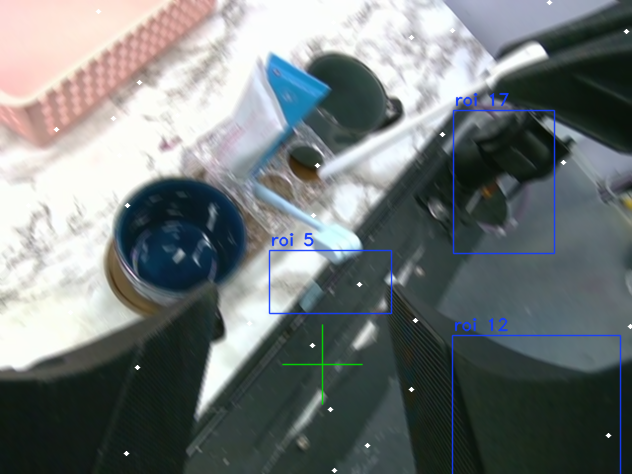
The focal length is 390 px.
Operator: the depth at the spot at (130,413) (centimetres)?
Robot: 8.0 cm
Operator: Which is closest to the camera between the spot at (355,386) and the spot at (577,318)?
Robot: The spot at (355,386)
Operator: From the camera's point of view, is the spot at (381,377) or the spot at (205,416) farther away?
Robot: The spot at (381,377)
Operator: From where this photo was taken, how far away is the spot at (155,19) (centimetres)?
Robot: 35.7 cm
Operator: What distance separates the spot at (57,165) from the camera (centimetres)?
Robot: 35.0 cm
